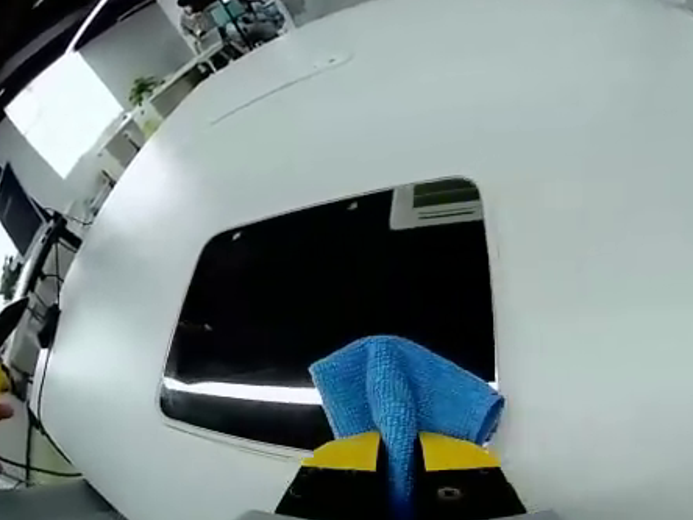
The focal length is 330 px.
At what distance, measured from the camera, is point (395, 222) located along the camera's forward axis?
7.68 inches

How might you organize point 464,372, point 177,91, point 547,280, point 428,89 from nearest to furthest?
point 464,372 < point 547,280 < point 428,89 < point 177,91

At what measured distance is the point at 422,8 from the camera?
0.486m

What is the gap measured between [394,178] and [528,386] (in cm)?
15.9

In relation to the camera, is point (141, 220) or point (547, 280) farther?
point (141, 220)

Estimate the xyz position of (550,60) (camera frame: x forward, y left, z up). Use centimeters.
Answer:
(24.8, -20.3, 21.8)

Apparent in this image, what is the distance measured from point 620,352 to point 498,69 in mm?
284

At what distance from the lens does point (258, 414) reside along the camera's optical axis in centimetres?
16.2

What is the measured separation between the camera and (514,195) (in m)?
0.175

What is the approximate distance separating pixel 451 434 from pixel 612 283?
11.1cm

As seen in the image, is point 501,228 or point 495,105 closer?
point 501,228

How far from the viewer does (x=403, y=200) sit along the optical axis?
202 millimetres

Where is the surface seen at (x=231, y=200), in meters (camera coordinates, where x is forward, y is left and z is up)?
(0.304, 0.112, 0.059)

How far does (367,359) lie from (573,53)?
379 mm

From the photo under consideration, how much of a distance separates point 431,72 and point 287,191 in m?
0.199

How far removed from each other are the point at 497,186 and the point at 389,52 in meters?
0.309

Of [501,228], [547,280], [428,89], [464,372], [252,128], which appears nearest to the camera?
[464,372]

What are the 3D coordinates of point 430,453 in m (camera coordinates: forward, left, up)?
(0.086, -0.025, -0.059)

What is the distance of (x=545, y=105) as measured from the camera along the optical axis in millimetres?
210

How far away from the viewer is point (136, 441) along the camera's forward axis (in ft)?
0.643

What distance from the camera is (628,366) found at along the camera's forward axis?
0.101m

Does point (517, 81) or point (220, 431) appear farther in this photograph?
point (517, 81)

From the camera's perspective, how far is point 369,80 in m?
0.340
